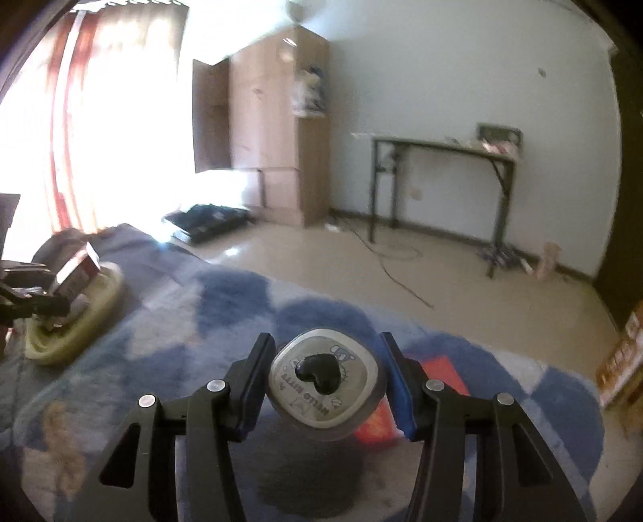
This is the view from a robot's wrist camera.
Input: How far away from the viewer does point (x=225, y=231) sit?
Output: 194 cm.
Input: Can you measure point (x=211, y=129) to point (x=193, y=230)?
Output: 104 cm.
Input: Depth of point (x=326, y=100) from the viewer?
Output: 174 cm.
